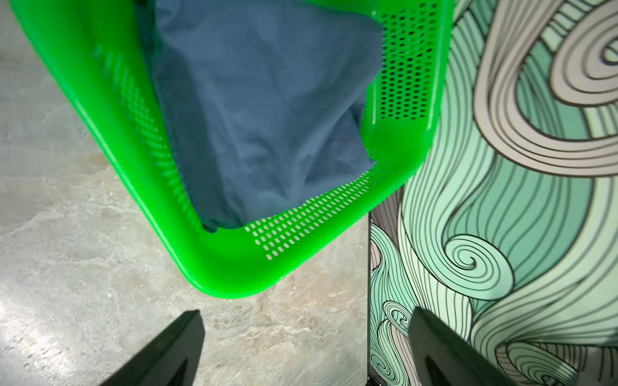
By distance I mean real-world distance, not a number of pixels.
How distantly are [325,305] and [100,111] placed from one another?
0.485 meters

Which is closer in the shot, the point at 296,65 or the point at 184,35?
the point at 184,35

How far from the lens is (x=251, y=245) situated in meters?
0.218

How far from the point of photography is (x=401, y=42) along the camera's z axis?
0.864ft

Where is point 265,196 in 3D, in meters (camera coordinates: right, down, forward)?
(-0.042, 0.001, 0.229)

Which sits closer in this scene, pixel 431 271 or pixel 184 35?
pixel 184 35

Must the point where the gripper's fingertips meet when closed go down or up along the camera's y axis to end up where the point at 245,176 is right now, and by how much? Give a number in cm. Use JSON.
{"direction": "up", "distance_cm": 6.8}

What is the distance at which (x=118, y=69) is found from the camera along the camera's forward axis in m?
0.113

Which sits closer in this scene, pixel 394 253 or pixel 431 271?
pixel 431 271

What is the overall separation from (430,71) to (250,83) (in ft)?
0.718

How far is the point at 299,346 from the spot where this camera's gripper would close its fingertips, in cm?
44.5

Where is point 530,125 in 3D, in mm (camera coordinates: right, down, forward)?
(278, -80, 266)

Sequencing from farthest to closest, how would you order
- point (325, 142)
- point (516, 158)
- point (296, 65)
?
point (516, 158)
point (325, 142)
point (296, 65)

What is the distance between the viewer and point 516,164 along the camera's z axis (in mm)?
289

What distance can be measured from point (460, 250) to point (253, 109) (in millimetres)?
414

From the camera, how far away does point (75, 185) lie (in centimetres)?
18.2

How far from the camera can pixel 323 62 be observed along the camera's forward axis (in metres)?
0.227

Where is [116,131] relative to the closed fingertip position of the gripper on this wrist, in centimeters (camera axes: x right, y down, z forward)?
(-8.9, -7.9, 0.6)

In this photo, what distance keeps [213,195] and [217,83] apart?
0.299ft

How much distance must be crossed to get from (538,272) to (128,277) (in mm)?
531

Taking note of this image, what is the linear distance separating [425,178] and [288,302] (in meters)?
0.324

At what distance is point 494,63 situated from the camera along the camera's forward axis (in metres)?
0.269

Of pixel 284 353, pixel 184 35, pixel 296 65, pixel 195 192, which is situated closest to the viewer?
pixel 184 35

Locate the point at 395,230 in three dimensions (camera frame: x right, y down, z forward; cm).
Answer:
(20.0, 7.3, 48.2)

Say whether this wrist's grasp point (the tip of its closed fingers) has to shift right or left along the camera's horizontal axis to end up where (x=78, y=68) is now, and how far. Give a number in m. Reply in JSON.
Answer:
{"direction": "left", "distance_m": 0.093}

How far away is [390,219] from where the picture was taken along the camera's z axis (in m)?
0.480

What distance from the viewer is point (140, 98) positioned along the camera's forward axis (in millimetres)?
134
